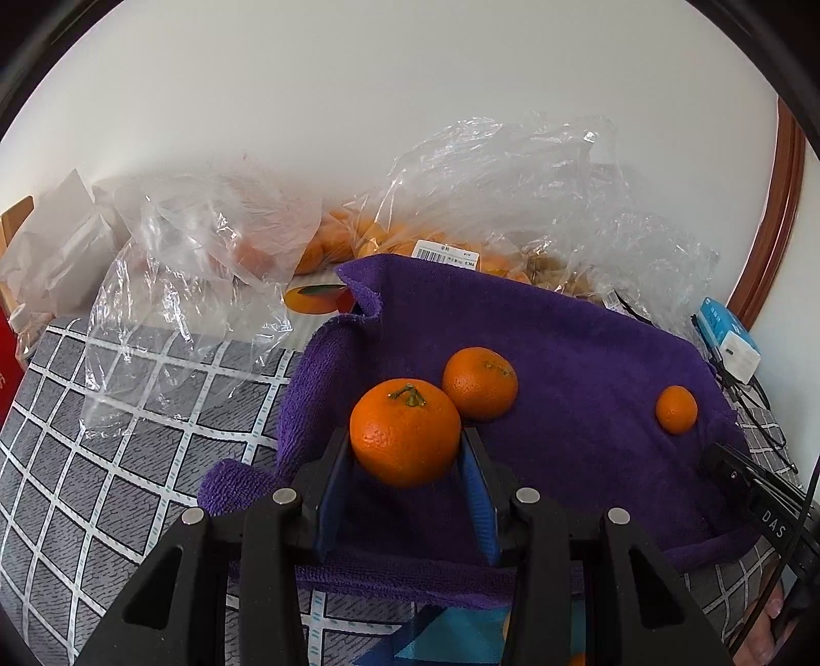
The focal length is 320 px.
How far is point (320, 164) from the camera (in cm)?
29.6
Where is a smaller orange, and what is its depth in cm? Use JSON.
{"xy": [667, 408], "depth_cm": 17.4}
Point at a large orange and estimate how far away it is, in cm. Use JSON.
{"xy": [405, 426], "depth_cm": 10.0}
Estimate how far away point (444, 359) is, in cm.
20.0
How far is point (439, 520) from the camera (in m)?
0.124
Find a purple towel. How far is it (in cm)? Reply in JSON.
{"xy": [582, 435], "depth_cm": 16.8}
